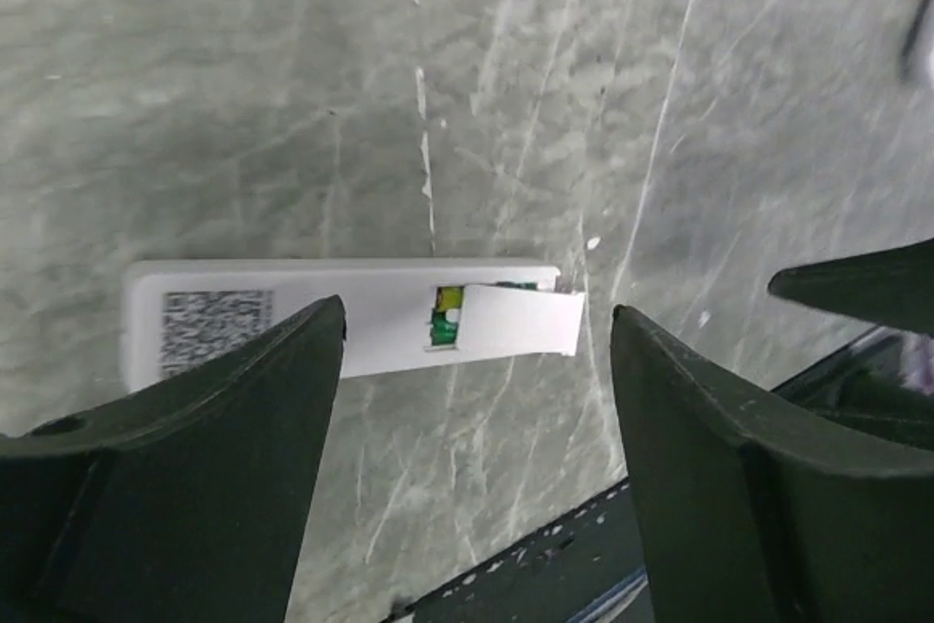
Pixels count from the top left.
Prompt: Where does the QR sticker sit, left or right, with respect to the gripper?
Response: left

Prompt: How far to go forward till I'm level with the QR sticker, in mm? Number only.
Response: 8

